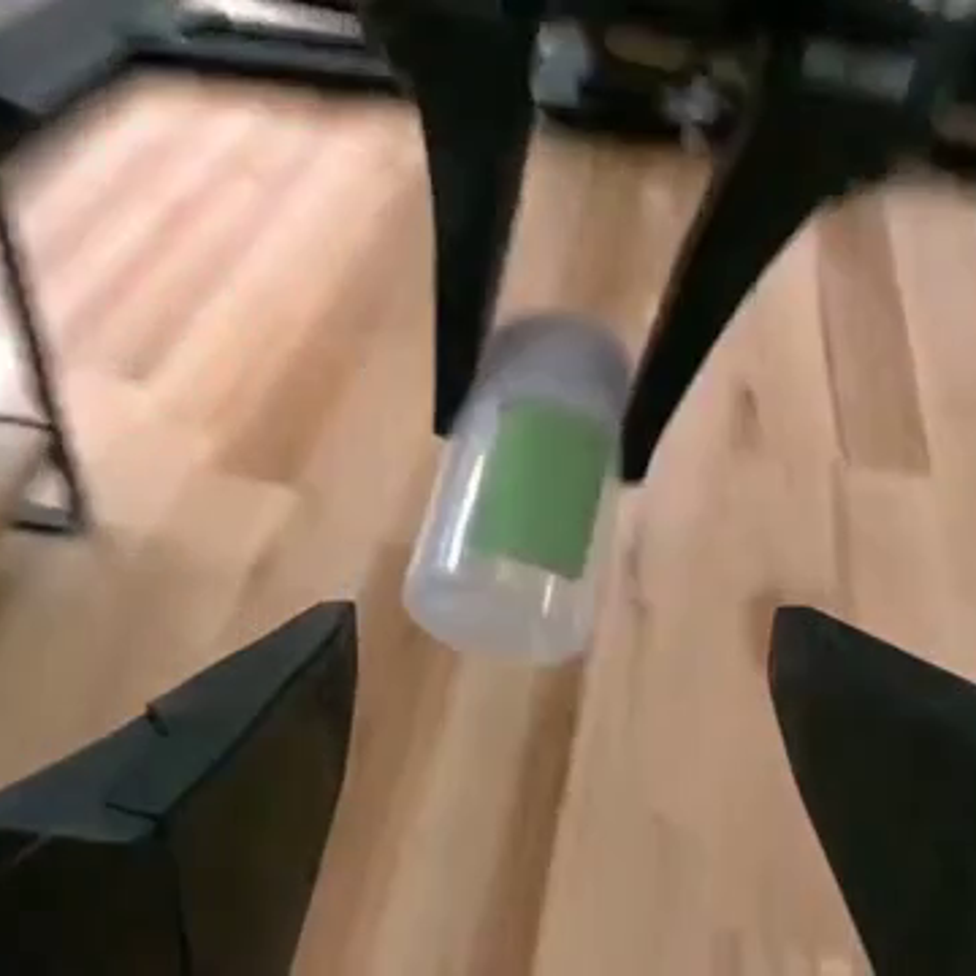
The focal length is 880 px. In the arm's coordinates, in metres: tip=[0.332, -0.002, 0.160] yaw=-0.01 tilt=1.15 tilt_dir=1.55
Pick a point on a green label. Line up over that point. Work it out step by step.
Green label: pixel (540, 486)
Going straight down, the gripper lands: below the image
Offset right in the image ≈ -0.003 m
Offset up in the image ≈ 0.048 m
Image right, in the arm's axes = (cos(yaw), sin(yaw)) = (cos(-0.01), sin(-0.01)) = (1.000, -0.010)
Image up, in the arm's axes = (-sin(yaw), cos(yaw)) = (0.010, 1.000)
Move = offset right * image right + offset up * image up = -0.003 * (1.000, -0.010) + 0.048 * (0.010, 1.000) = (-0.003, 0.048) m
Target = tip + move = (0.332, -0.002) + (-0.003, 0.048) = (0.329, 0.046) m
Length of the move = sqrt((-0.003)^2 + 0.048^2) = 0.048 m
Lined up already (within 0.02 m)? 0.048 >= 0.02, so no
